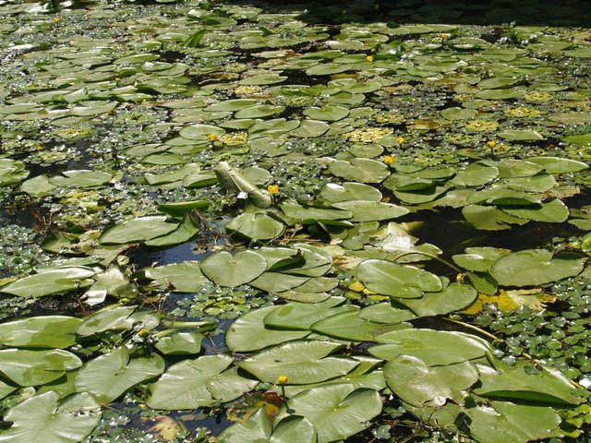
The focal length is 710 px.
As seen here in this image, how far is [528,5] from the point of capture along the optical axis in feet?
15.7

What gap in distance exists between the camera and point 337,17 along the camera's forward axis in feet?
16.2

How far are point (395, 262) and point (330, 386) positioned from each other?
1.88 feet

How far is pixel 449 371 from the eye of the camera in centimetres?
158

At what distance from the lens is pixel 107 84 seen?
385 centimetres

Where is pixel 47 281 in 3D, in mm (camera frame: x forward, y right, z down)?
(2053, -719, 175)

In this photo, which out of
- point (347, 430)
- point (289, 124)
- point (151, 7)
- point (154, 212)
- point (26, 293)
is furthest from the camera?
point (151, 7)

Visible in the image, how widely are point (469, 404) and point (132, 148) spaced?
1.98 meters

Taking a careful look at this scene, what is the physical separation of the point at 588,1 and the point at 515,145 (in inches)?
99.2

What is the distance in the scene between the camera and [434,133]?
2.93 m

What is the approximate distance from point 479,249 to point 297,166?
2.83ft

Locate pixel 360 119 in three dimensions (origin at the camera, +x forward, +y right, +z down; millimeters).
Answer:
(3115, 286, -449)

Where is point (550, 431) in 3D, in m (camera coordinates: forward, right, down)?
(1.42, 0.51, 0.42)

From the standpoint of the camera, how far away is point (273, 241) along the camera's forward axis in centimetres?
221

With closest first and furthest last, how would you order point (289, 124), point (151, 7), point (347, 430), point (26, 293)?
1. point (347, 430)
2. point (26, 293)
3. point (289, 124)
4. point (151, 7)

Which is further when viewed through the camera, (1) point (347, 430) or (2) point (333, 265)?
(2) point (333, 265)

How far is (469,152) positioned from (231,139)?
0.98 meters

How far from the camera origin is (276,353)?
5.49 feet

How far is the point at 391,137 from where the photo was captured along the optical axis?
2885 mm

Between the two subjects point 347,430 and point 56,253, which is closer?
point 347,430

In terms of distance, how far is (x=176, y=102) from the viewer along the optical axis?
3.49 m

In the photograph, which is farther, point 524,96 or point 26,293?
point 524,96

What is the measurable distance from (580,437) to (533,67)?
8.42 ft
